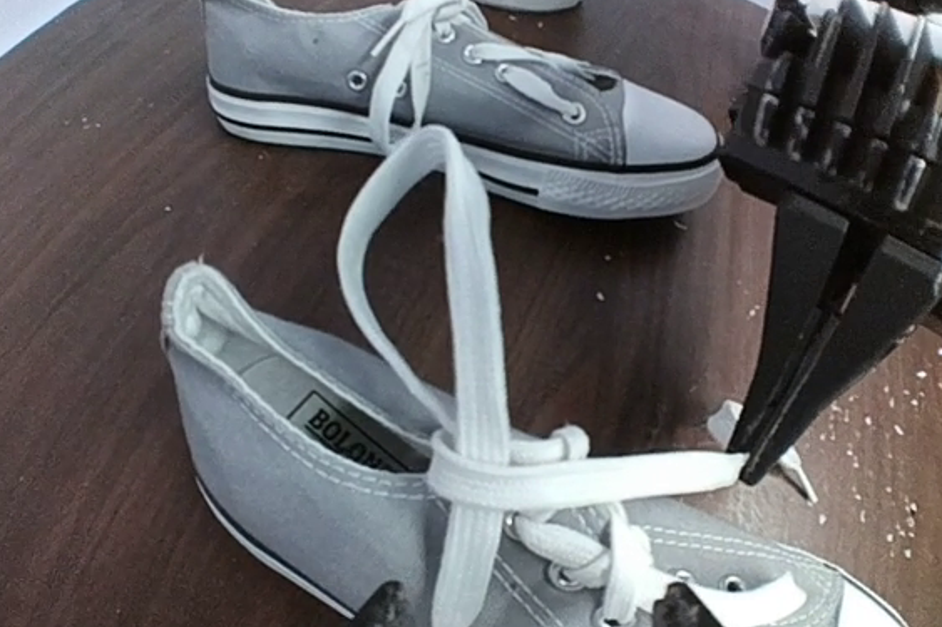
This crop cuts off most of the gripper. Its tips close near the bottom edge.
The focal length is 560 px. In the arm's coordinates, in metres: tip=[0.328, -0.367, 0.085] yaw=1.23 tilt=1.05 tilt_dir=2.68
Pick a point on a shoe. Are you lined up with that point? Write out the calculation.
Shoe: at (536, 552)
Going straight down, the gripper lands at: (512, 621)
Gap right in the image ≈ 0.003 m
Gap up in the image ≈ 0.014 m
Image right, in the arm's axes = (cos(yaw), sin(yaw)) = (cos(1.23), sin(1.23)) = (0.334, 0.942)
Image up, in the arm's axes = (-sin(yaw), cos(yaw)) = (-0.942, 0.334)
Move = gap right · image right + gap up · image up = 0.003 · (0.334, 0.942) + 0.014 · (-0.942, 0.334) = (-0.012, 0.008) m
New position = tip + move = (0.328, -0.367) + (-0.012, 0.008) = (0.316, -0.359) m
Distance to move = √((-0.012)² + 0.008²) = 0.014 m
Lined up (within 0.02 m)? 0.014 < 0.02, so yes
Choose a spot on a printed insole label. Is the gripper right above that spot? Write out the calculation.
Printed insole label: at (332, 420)
Going straight down, the gripper lands at: (512, 621)
Gap right in the image ≈ -0.046 m
Gap up in the image ≈ 0.042 m
Image right, in the arm's axes = (cos(yaw), sin(yaw)) = (cos(1.23), sin(1.23)) = (0.334, 0.942)
Image up, in the arm's axes = (-sin(yaw), cos(yaw)) = (-0.942, 0.334)
Move = gap right · image right + gap up · image up = -0.046 · (0.334, 0.942) + 0.042 · (-0.942, 0.334) = (-0.055, -0.029) m
New position = tip + move = (0.328, -0.367) + (-0.055, -0.029) = (0.273, -0.396) m
Distance to move = √((-0.055)² + (-0.029)²) = 0.062 m
Lined up (within 0.02 m)? 0.062 ≥ 0.02, so no
